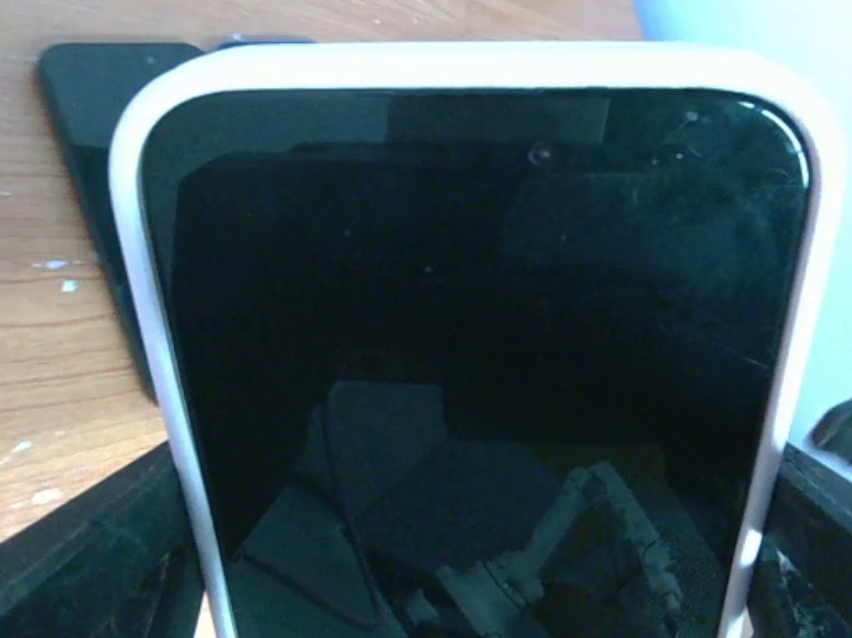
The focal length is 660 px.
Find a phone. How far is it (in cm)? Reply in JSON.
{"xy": [476, 299], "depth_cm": 7.0}
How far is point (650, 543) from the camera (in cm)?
6.3
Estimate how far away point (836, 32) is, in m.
0.622
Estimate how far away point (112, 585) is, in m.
0.068
